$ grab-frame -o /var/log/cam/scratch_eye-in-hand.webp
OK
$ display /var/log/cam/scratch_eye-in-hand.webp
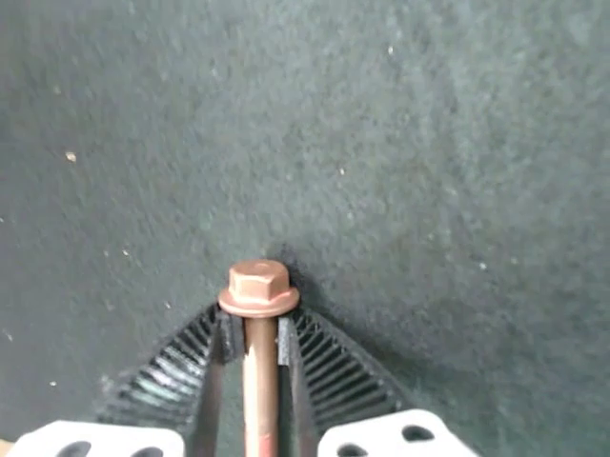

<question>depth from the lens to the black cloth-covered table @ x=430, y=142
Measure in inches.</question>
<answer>3.6</answer>
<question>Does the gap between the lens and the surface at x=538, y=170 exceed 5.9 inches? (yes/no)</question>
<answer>No.</answer>
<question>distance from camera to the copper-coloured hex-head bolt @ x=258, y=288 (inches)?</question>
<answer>4.4</answer>
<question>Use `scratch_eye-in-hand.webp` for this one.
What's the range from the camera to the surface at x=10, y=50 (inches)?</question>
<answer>6.4</answer>
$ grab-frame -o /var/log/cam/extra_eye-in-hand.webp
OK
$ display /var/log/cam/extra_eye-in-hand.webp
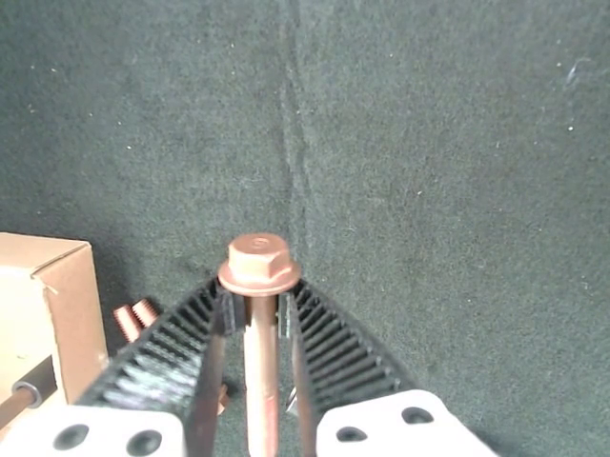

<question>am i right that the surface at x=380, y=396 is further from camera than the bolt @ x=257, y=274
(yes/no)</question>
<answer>No.</answer>
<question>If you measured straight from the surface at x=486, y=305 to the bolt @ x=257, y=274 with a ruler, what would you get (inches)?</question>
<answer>5.0</answer>
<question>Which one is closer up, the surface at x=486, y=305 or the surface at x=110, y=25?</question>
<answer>surface at x=486, y=305</answer>
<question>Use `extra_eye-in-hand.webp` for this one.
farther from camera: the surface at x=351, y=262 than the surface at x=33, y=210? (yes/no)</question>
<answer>No.</answer>
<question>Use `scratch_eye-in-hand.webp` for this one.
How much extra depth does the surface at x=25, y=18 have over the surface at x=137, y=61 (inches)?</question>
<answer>0.9</answer>
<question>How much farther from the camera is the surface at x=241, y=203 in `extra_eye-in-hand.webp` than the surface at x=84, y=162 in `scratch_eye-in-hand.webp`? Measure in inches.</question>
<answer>2.7</answer>
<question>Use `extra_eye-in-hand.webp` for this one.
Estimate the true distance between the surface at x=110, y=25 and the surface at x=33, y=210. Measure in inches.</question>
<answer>4.9</answer>
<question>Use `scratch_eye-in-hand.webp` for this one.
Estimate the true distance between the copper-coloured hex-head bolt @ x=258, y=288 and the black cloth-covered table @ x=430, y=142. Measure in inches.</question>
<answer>2.1</answer>
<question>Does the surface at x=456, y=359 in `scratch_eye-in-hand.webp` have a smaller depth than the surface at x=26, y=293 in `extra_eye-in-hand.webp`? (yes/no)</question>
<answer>Yes.</answer>
